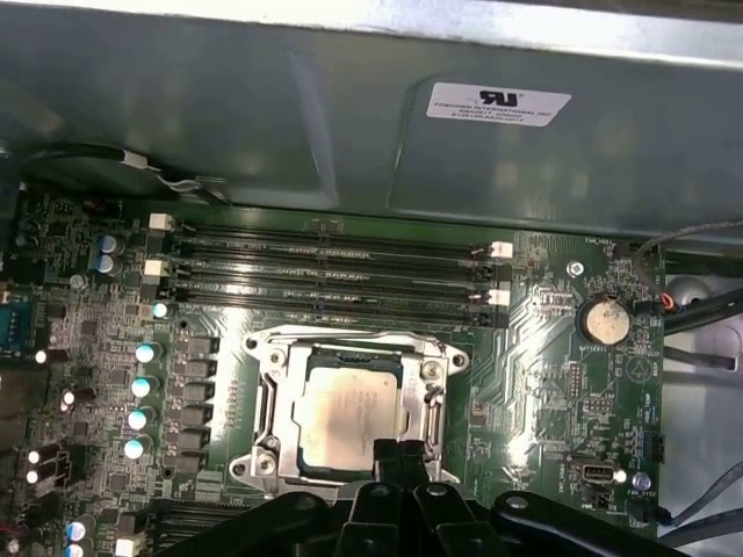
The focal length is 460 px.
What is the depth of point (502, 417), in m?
0.21
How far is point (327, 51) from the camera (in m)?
0.09
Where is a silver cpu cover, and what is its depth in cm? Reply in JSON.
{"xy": [339, 389], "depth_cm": 20.0}
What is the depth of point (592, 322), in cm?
20.7
